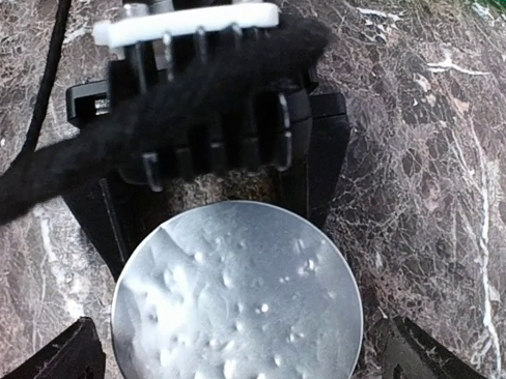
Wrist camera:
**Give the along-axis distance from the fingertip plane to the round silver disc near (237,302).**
0.014m in the pointing direction.

